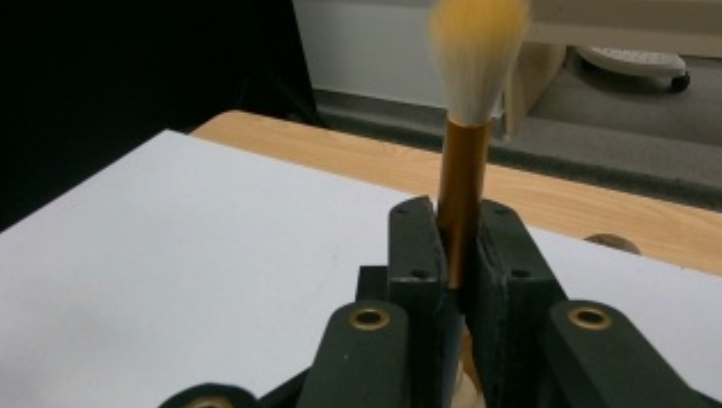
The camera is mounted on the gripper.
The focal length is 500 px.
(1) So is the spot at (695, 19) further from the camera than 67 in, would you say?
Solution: no
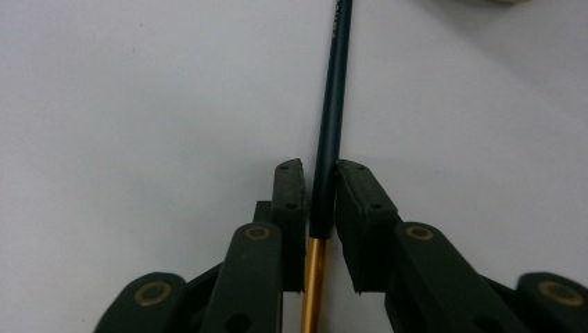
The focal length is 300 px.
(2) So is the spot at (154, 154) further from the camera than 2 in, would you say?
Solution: yes
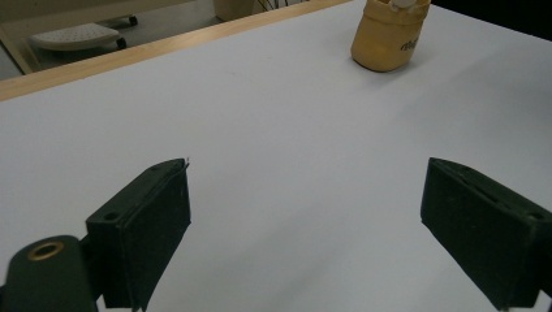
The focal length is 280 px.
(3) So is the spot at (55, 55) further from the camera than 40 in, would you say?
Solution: yes
